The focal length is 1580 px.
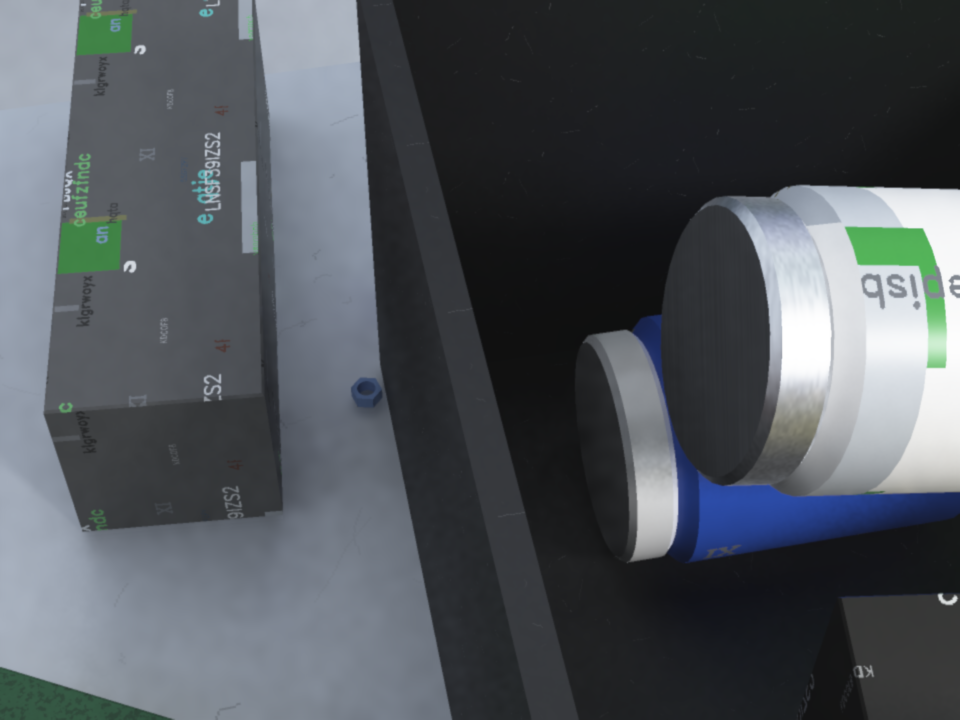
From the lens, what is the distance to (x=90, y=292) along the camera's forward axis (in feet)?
1.662

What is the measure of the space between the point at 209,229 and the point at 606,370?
0.146 m

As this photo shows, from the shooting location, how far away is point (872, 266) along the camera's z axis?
0.341 m

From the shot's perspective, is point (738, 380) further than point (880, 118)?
No

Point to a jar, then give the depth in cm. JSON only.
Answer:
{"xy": [818, 341], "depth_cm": 33.7}

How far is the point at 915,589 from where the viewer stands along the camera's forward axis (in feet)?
1.671

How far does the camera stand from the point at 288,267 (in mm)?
603

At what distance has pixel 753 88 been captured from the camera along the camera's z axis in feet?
1.617

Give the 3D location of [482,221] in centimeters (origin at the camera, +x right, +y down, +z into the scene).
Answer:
(0.1, -4.5, 51.4)

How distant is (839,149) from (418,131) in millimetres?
181

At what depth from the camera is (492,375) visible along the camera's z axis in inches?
22.27

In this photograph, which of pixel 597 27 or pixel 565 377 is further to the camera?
pixel 565 377

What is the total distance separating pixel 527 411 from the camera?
1.822ft

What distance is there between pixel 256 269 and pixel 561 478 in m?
0.124

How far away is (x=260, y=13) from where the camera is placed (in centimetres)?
201.8

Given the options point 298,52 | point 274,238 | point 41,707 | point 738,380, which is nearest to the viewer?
point 738,380

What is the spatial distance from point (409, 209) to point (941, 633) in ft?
0.588

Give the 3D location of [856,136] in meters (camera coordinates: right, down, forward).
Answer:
(0.123, -0.073, 0.518)
